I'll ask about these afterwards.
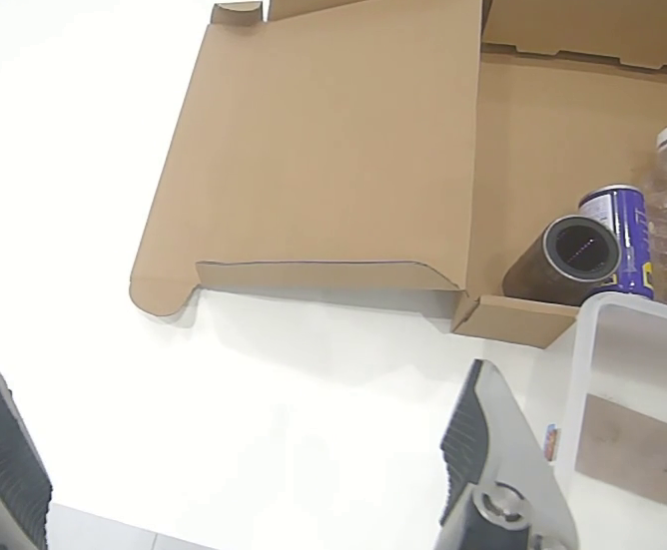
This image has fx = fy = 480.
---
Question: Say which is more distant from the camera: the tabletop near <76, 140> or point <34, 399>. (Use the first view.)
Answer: tabletop near <76, 140>

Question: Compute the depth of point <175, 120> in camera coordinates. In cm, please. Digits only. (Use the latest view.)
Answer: 48.0

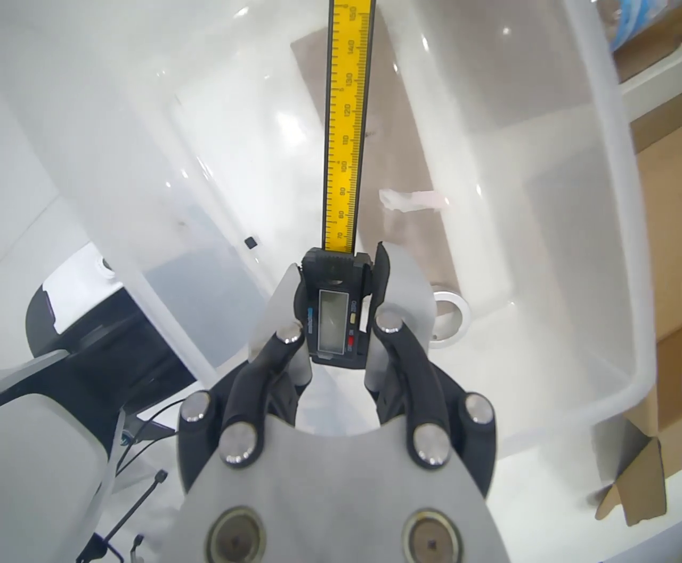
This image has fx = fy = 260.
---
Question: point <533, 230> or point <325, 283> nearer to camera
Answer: point <325, 283>

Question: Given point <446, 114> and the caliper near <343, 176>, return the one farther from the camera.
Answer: point <446, 114>

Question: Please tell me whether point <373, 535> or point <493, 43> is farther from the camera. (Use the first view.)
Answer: point <493, 43>

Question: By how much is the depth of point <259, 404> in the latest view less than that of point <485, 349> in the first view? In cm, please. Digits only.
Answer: 33.2

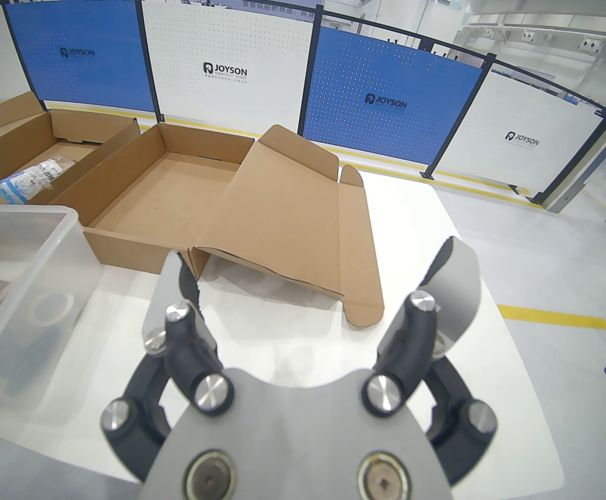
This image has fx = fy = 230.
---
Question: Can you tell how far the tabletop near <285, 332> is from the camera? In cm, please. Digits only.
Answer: 27.9

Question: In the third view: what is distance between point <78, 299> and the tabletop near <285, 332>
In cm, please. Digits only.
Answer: 24.5

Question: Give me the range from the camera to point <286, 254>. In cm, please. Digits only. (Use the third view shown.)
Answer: 31.3

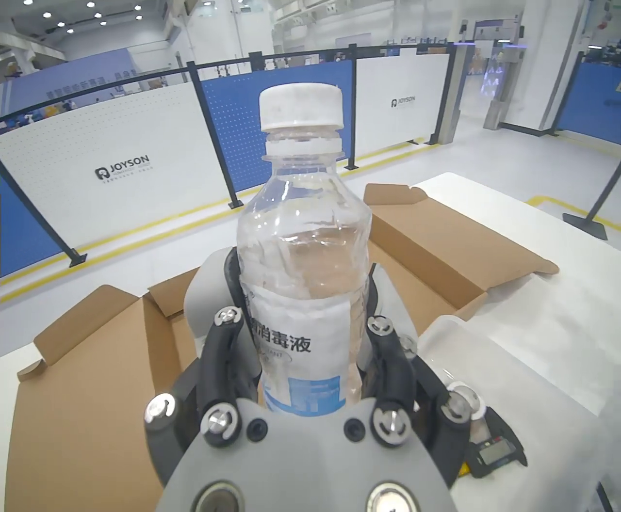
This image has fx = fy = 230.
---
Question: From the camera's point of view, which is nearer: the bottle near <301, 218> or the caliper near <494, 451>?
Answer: bottle

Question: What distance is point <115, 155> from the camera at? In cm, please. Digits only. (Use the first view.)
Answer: 46.0

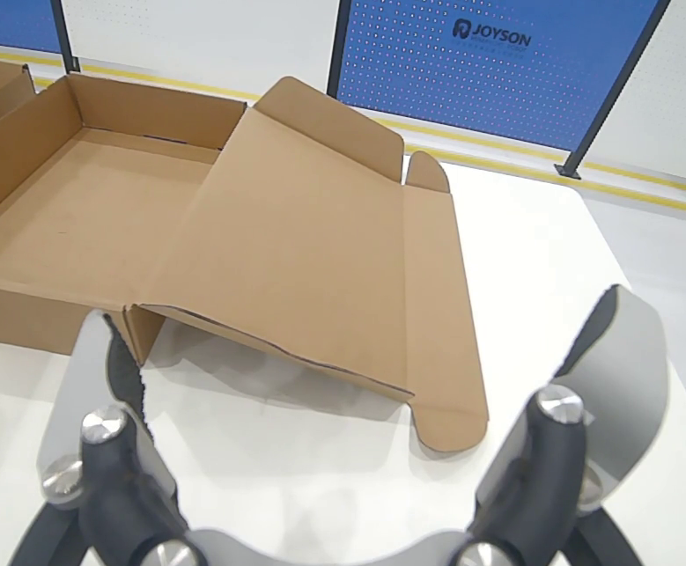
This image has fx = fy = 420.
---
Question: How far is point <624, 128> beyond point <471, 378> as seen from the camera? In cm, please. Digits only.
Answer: 200.3

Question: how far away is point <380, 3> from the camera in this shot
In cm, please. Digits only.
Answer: 208.1

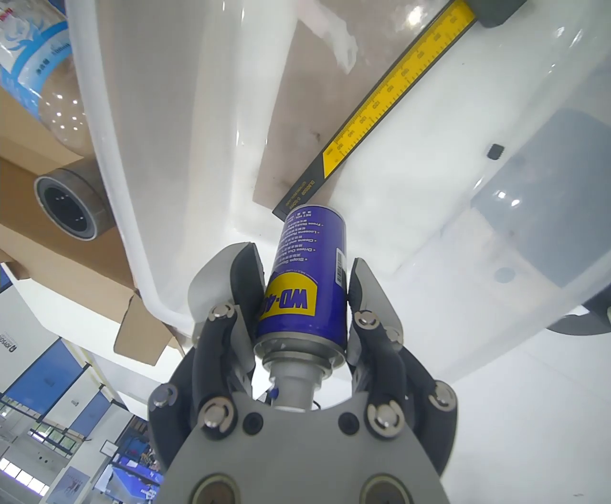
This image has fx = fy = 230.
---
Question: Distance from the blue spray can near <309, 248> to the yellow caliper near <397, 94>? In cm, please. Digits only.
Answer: 9.8

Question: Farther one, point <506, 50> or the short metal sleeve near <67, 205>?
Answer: short metal sleeve near <67, 205>

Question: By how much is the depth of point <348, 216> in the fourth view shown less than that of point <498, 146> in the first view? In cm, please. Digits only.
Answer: 38.3

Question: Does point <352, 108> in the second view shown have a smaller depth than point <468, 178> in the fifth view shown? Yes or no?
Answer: yes

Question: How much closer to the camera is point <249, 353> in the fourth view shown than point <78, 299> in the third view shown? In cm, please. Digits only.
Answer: 14.9

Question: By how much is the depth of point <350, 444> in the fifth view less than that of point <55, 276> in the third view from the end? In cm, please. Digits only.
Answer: 152.8

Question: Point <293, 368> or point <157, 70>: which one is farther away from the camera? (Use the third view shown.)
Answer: point <157, 70>

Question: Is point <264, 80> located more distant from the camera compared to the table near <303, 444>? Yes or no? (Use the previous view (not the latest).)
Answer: yes

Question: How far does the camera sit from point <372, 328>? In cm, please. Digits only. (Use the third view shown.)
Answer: 30.0

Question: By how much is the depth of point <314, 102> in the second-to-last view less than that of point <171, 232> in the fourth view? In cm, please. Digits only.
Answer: 162.6

